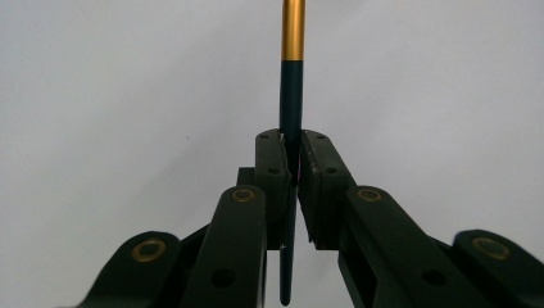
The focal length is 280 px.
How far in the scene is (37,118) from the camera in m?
0.181

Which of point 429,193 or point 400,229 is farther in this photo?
point 429,193

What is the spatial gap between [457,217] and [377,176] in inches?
2.24

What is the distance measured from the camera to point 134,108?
0.181 m

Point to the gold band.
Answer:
[294,30]

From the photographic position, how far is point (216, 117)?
0.180 meters

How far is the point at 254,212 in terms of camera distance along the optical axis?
0.068m

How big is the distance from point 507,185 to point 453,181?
3.4 cm

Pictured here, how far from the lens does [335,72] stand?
0.180 meters

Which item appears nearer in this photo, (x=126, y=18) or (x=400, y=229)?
(x=400, y=229)

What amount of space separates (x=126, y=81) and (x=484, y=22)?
0.778 ft

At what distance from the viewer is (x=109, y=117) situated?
0.593ft

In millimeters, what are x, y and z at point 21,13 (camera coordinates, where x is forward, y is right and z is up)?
(184, -166, 93)

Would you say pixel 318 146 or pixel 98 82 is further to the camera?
pixel 98 82

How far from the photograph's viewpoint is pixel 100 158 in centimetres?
18.0

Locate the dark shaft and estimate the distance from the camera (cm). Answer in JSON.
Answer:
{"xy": [290, 116], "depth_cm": 10.3}

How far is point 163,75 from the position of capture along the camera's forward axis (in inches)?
7.15

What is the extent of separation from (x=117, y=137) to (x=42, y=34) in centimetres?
8.6

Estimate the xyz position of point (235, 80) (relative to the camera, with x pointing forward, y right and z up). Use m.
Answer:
(0.181, -0.024, 0.048)
